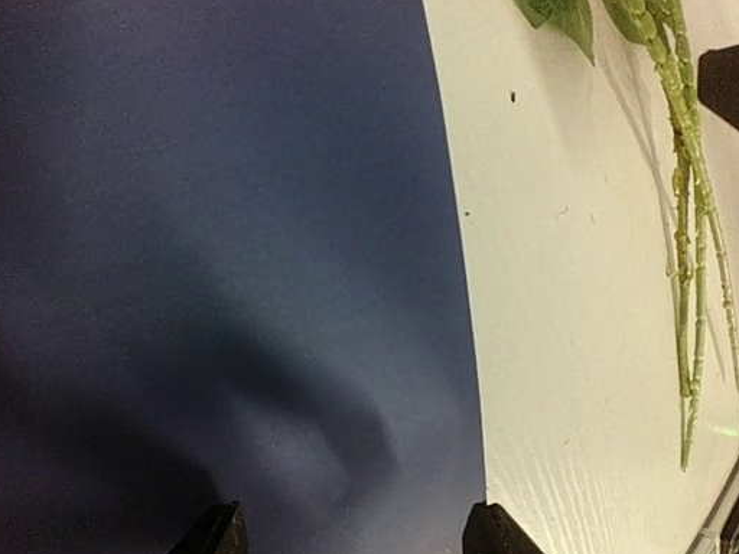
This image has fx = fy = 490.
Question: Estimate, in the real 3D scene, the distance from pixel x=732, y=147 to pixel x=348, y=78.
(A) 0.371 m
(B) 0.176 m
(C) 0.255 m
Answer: C

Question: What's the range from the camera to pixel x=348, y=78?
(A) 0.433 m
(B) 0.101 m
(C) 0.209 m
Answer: B

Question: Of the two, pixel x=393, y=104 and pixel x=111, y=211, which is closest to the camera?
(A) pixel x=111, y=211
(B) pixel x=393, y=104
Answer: A

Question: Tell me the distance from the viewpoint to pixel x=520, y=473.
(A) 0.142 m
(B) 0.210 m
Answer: A

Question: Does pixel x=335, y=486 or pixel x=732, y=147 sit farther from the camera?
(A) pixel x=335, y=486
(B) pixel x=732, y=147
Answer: B

